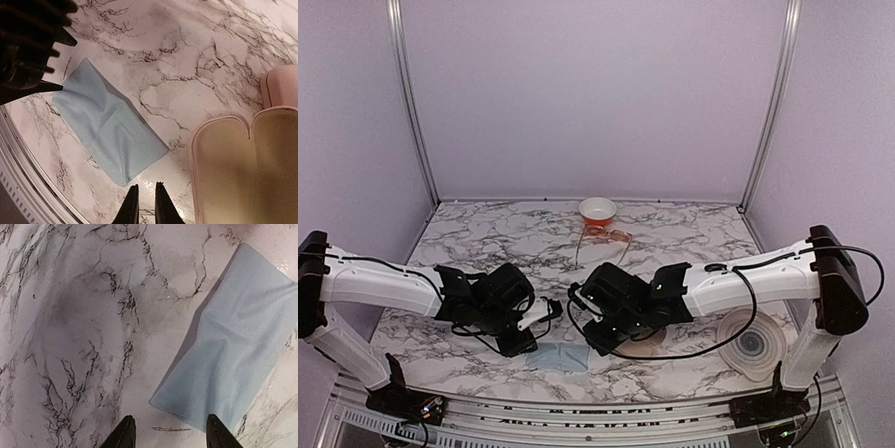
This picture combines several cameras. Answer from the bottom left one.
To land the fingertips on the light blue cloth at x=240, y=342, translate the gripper 1.9 inches to the right, 1.2 inches up and 1.6 inches forward.
